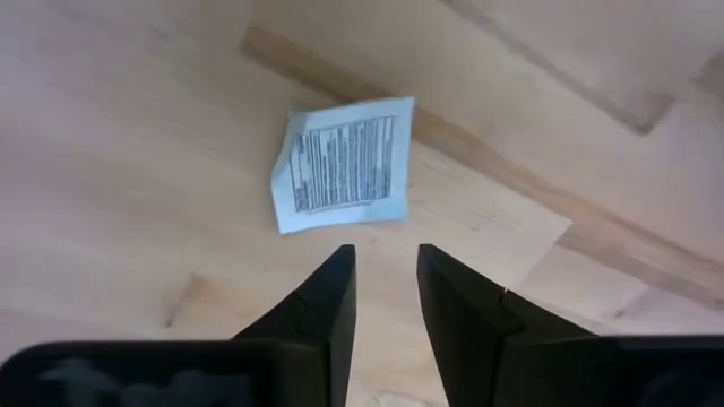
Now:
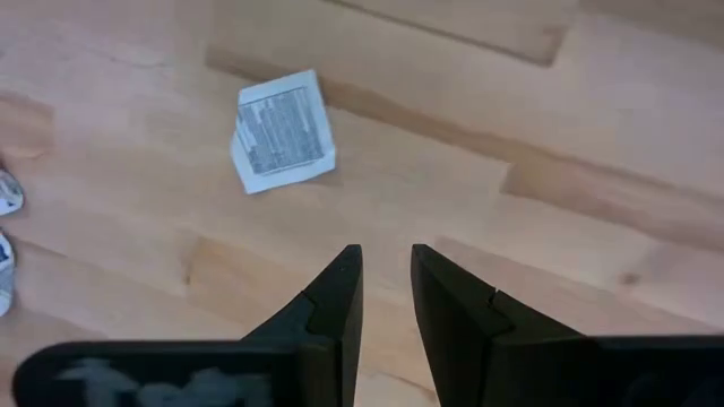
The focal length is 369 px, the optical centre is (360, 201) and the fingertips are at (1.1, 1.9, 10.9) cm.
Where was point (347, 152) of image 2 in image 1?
[416, 194]
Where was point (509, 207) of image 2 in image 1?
[556, 258]
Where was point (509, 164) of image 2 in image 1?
[571, 221]
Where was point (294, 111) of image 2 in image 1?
[371, 143]
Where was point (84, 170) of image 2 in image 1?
out of view
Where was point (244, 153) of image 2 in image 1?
[291, 187]
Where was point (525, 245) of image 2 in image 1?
[554, 290]
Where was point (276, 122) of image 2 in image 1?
[345, 154]
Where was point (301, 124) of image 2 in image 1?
[374, 159]
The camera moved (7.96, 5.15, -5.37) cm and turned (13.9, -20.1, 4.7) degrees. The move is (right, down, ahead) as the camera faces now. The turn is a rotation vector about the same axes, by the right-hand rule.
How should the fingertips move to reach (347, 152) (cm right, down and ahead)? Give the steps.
Same point in image 1: (416, 194)
Lens distortion: small
Corrected for the turn = (416, 194) rotated by (-13.9, 20.1, -4.7) degrees = (569, 280)
Disparity in x = 569 - 347 = 222 px
Pixels from centre = 569 - 360 = 209 px
Depth = (focal length × move right - pixels from centre × move ahead) / disparity = (369 × 7.96 - 209 × (-5.37)) / 222 = (2937.24 - (-1122.33)) / 222 = 4059.57 / 222 = 18.3 cm
Right of the camera = (x - centre x) × depth / focal length = (347 - 360) × 18.3 / 369 = -0.6 cm
Down from the camera = (y - centre y) × depth / focal length = (152 - 201) × 18.3 / 369 = -2.4 cm
Offset = (right, down, depth) - fingertips = (-0.6, -2.4, 18.3) - (1.1, 1.9, 10.9) = (-1.7, -4.3, 7.4) cm
Would closing now pinch that exact spot? no
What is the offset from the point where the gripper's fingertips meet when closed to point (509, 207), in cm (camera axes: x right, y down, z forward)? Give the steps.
Same point in image 1: (556, 258)
Lens distortion: small
Corrected for the turn = (556, 258) rotated by (-13.9, 20.1, -4.7) degrees = (812, 363)
Disparity in x = 812 - 509 = 303 px
Pixels from centre = 812 - 360 = 452 px
Depth = (focal length × move right - pixels from centre × move ahead) / disparity = (369 × 7.96 - 452 × (-5.37)) / 303 = (2937.24 - (-2427.24)) / 303 = 5364.48 / 303 = 17.7 cm
Right of the camera = (x - centre x) × depth / focal length = (509 - 360) × 17.7 / 369 = 7.1 cm
Down from the camera = (y - centre y) × depth / focal length = (207 - 201) × 17.7 / 369 = 0.3 cm
Offset = (right, down, depth) - fingertips = (7.1, 0.3, 17.7) - (1.1, 1.9, 10.9) = (6.0, -1.6, 6.8) cm
Would closing now pinch that exact spot? no
